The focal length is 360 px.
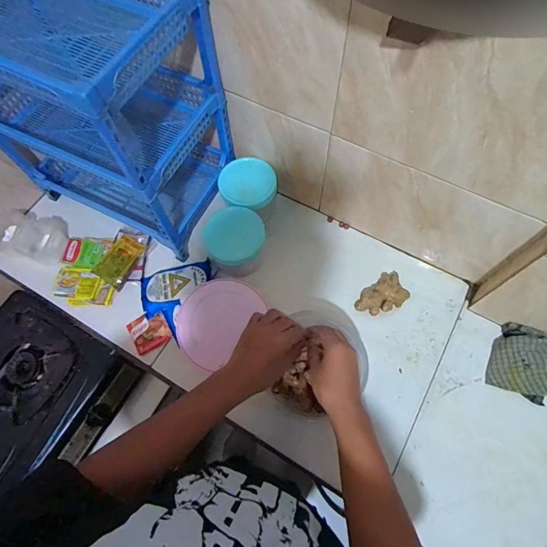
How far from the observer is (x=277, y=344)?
0.564 metres

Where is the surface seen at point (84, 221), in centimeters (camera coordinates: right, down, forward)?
(-50.1, -13.8, 96.6)

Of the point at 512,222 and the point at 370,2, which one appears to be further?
the point at 512,222

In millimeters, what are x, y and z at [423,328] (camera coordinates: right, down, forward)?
(310, 115, 755)

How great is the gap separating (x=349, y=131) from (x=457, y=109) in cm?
18.0

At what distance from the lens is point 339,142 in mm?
663

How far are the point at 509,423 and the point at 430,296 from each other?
275 mm

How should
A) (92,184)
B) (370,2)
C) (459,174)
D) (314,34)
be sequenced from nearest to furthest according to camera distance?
1. (370,2)
2. (314,34)
3. (459,174)
4. (92,184)

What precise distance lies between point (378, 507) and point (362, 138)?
0.549 meters

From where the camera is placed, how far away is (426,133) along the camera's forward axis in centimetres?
54.9

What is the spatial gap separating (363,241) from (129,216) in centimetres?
63.0

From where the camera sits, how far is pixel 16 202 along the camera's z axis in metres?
0.844

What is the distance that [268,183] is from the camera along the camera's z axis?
0.802m

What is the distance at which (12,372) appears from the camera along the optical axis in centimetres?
83.6

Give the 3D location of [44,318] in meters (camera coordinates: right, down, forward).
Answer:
(-0.552, 0.110, 0.876)

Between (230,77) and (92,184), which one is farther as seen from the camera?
(92,184)

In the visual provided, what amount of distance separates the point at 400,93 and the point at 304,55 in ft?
0.513

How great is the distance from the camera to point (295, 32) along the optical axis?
526 mm

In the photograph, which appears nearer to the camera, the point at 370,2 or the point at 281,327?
the point at 370,2

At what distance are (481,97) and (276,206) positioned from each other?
1.644 ft

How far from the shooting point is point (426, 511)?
638mm

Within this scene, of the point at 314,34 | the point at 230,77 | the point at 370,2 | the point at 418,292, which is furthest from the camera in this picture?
the point at 418,292

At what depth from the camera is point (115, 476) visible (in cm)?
46.3
